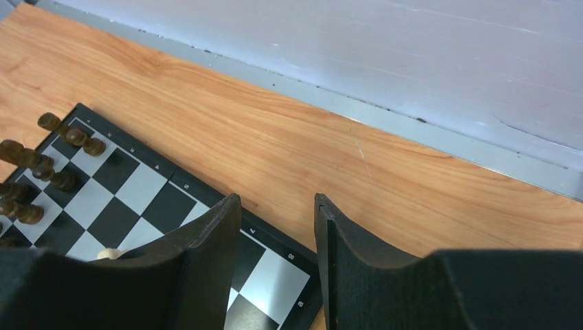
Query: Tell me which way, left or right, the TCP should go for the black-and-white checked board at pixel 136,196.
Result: Left for the black-and-white checked board at pixel 136,196.
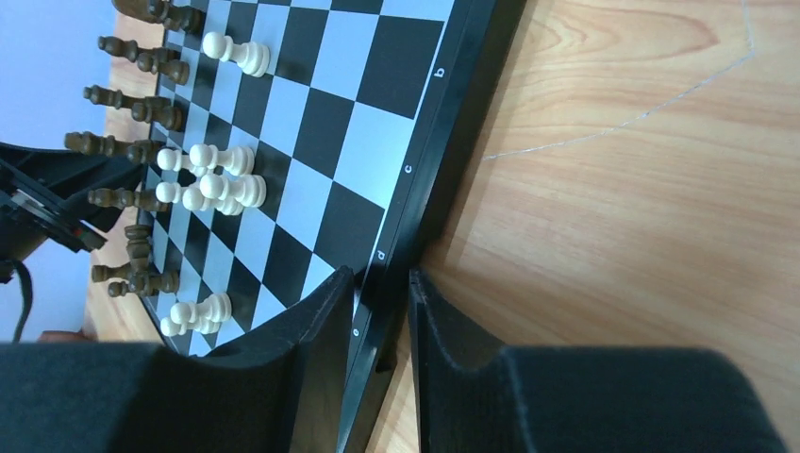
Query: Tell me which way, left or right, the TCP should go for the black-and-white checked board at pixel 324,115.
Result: Left for the black-and-white checked board at pixel 324,115.
